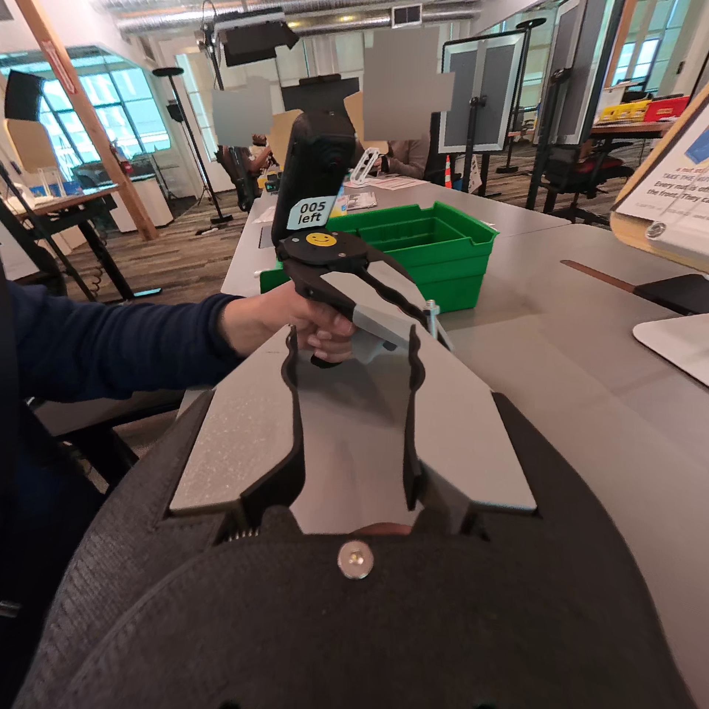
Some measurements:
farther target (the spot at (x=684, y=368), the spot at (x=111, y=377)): The spot at (x=111, y=377).
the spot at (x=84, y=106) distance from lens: 357.9cm.
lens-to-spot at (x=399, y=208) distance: 50.5cm.
